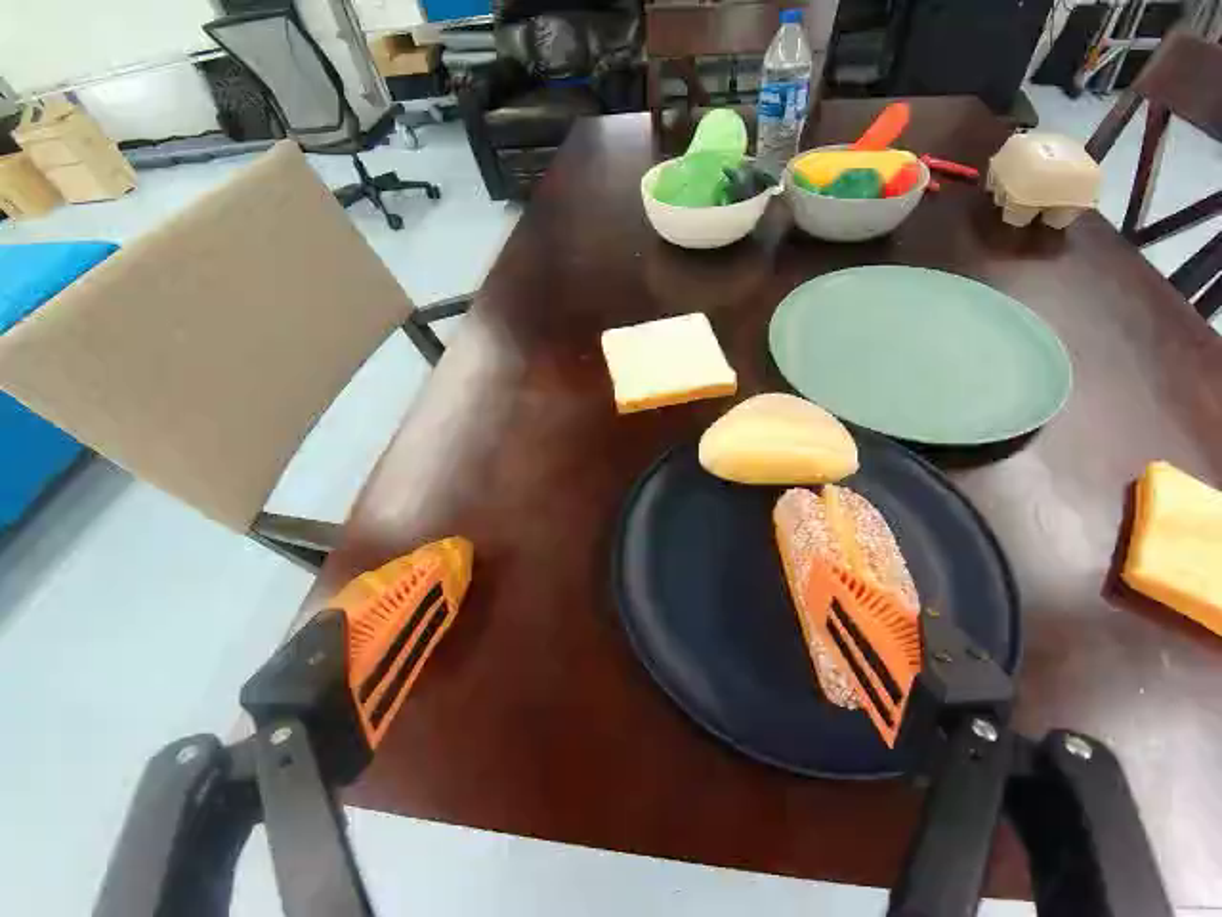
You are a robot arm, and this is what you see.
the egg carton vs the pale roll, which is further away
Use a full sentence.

Depth comparison of the egg carton and the pale roll: the farther is the egg carton.

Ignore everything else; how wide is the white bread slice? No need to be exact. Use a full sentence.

Side to side, the width of the white bread slice is about 110 millimeters.

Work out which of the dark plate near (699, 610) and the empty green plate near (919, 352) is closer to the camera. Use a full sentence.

Weighing the dark plate near (699, 610) against the empty green plate near (919, 352) for camera distance, the nearer is the dark plate.

